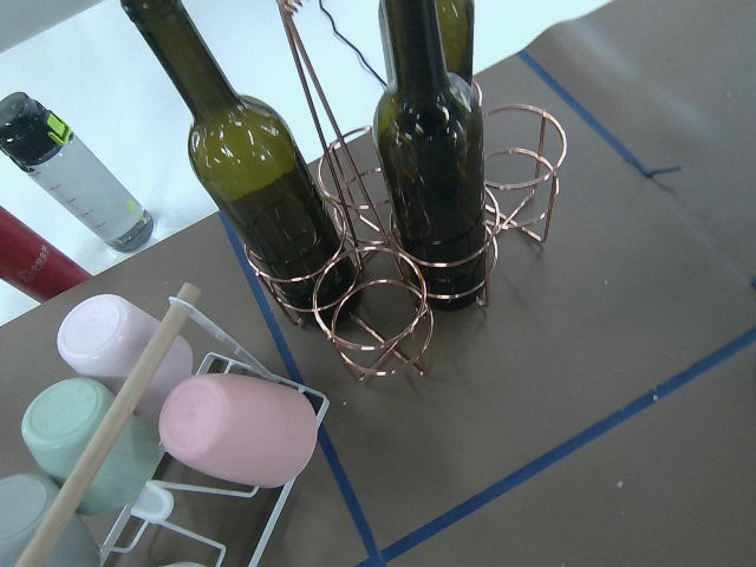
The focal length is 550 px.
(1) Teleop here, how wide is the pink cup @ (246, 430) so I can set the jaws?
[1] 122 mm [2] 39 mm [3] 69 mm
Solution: 3
